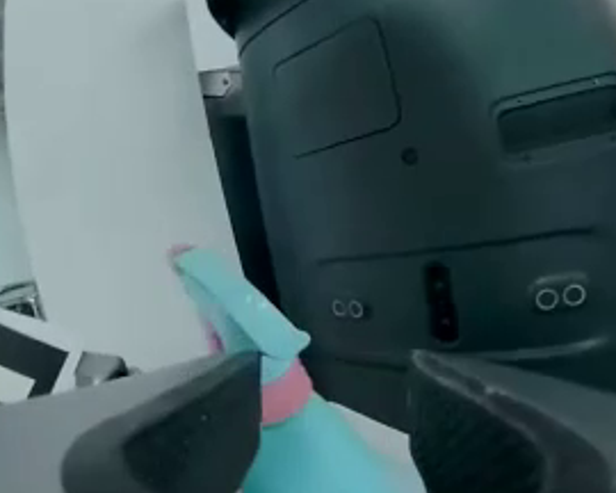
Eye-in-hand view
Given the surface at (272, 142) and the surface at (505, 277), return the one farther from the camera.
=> The surface at (272, 142).
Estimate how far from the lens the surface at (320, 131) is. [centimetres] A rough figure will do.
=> Around 37 centimetres.
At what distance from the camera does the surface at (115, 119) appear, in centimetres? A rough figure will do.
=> Around 36 centimetres.
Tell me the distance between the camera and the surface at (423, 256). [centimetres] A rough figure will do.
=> Around 34 centimetres.
